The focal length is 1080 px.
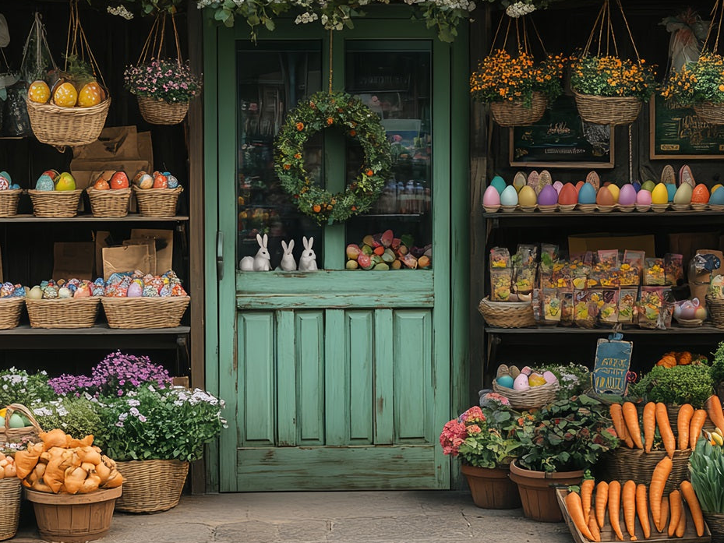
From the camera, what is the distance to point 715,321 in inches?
271

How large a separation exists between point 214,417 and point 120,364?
2.45 ft

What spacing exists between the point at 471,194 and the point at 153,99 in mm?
2104

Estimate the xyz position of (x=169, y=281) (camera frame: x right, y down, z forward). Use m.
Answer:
(-1.22, 0.06, 6.86)

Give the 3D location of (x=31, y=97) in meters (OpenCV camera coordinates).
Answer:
(-1.95, -1.02, 6.31)

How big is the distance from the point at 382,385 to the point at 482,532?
1.41 metres

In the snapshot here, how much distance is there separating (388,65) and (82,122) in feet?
6.55

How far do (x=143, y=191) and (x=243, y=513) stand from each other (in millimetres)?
2060

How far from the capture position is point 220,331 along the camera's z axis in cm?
705

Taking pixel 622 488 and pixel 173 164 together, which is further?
pixel 173 164

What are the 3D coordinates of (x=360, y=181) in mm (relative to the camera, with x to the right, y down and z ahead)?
(-10, -562, 6783)

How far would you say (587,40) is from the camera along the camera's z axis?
23.5 feet

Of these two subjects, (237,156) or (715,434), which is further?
(237,156)

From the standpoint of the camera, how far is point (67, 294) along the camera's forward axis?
672cm

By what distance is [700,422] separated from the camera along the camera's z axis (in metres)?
6.27

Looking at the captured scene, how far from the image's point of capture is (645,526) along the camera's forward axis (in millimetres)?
5695

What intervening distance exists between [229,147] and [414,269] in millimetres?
1436

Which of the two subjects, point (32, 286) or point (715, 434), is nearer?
point (715, 434)

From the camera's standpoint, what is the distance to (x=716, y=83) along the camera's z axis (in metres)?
6.24

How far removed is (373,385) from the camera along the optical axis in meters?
7.12

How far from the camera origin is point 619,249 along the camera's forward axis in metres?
7.26
